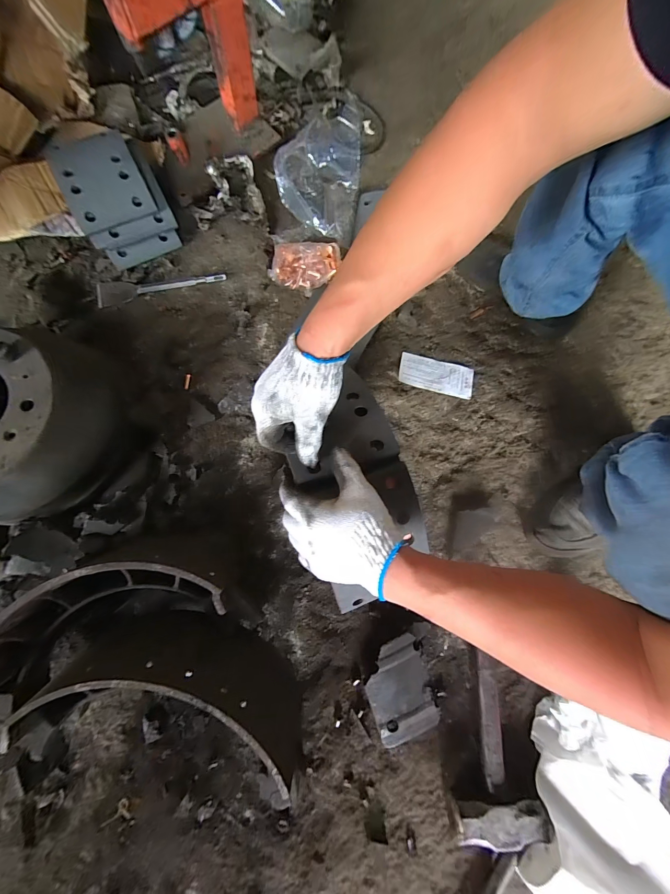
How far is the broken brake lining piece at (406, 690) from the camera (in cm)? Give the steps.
Opposite edges: (388, 642), (416, 739)
Physical size ≈ 14.6 cm
Size in pixels = √((416 − 388)² + (739 − 642)²) = 101 px
Focal length ≈ 320 px
Distance = focal length × physical size / size in pixels = 320 × 14.6 / 101 = 46.3 cm
